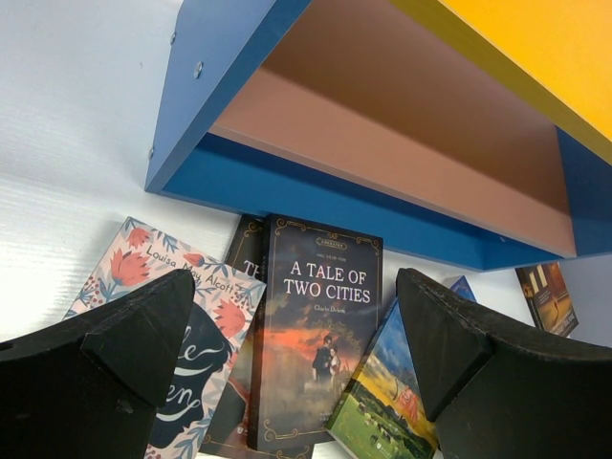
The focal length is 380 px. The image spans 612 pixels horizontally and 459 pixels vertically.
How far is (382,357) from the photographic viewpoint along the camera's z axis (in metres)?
0.39

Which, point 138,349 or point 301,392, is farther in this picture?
point 301,392

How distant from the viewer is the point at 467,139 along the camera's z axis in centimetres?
37.6

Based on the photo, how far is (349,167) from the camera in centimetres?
27.8

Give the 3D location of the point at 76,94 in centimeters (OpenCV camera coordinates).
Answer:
(-19.4, -11.8, 31.1)

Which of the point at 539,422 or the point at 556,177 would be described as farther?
the point at 556,177

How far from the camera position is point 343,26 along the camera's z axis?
0.991 ft

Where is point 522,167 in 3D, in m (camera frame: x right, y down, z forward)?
(0.249, -0.078, 0.433)

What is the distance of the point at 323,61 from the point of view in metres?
0.28

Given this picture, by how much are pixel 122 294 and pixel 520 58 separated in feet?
0.94

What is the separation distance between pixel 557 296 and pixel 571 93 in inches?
24.35

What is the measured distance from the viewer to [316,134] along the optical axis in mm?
266

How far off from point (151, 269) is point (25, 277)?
0.09m

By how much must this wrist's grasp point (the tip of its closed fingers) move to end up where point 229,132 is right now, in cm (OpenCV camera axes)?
(-4.3, -7.9, 7.9)

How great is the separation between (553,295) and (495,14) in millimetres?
668

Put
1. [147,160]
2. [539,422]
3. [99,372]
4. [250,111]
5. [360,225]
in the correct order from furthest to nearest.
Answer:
[360,225], [147,160], [250,111], [99,372], [539,422]

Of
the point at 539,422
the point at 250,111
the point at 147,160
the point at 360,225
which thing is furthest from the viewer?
the point at 360,225

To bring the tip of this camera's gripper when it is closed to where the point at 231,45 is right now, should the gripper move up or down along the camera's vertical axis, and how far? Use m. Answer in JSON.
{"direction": "up", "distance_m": 0.107}

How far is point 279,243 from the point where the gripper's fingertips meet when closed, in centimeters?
21.2

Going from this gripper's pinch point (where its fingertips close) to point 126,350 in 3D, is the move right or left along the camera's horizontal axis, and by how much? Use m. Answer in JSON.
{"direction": "left", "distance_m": 0.042}

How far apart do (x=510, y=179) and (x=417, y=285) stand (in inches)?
13.81

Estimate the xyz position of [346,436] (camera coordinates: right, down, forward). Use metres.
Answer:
(0.035, 0.188, 0.346)

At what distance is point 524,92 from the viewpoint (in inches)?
7.12

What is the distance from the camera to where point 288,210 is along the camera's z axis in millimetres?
394

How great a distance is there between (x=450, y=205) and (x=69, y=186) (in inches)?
12.71

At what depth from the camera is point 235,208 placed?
360mm

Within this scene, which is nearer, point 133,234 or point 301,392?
point 133,234
